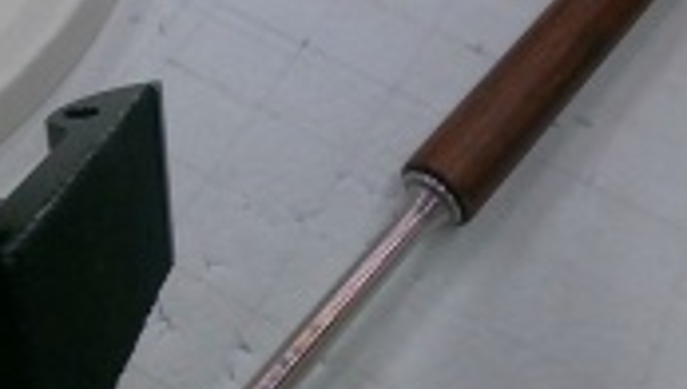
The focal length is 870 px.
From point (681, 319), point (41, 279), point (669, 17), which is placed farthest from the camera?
point (669, 17)

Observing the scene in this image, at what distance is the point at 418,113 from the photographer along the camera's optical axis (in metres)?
0.191

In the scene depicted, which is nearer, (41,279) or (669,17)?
(41,279)

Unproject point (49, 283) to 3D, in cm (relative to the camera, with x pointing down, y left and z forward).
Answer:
(0.7, 2.5, 7.6)

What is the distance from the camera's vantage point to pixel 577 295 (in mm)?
174

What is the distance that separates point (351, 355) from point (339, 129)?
0.162 feet

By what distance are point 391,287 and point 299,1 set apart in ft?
0.241

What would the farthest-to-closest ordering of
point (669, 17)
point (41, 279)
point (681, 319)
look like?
point (669, 17), point (681, 319), point (41, 279)

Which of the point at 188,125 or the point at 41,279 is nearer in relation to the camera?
the point at 41,279

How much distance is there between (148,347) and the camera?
0.167 metres

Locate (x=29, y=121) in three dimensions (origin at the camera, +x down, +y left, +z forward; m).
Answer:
(-0.016, 0.067, 0.186)

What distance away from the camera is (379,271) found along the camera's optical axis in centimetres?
17.4

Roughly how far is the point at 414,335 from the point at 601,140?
0.203 feet

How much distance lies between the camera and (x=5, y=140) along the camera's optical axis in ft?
0.604

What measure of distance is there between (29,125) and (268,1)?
6.0 centimetres

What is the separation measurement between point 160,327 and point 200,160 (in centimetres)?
3.6

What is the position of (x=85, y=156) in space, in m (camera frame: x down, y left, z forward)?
(-0.004, 0.025, 0.085)

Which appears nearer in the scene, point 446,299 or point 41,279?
point 41,279

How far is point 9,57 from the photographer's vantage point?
18.1 centimetres

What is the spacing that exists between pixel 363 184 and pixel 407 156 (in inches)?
0.46

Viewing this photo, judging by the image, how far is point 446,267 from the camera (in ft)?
0.577

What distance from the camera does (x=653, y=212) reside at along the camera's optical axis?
183 mm

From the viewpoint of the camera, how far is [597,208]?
0.183 metres
